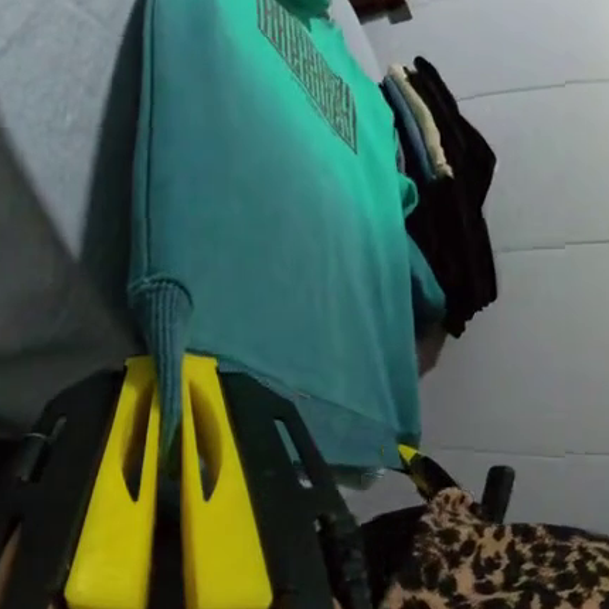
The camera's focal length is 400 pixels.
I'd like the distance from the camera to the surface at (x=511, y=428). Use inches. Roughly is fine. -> 46 inches or so.
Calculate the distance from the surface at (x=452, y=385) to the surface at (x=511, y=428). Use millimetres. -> Approximately 233 millimetres.
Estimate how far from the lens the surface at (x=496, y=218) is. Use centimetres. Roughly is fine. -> The camera is 131 centimetres from the surface at (x=496, y=218).
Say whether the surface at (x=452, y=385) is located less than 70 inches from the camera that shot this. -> Yes.
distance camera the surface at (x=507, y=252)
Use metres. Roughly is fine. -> About 1.27 metres.
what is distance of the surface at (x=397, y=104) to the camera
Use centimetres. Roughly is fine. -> The depth is 103 centimetres.
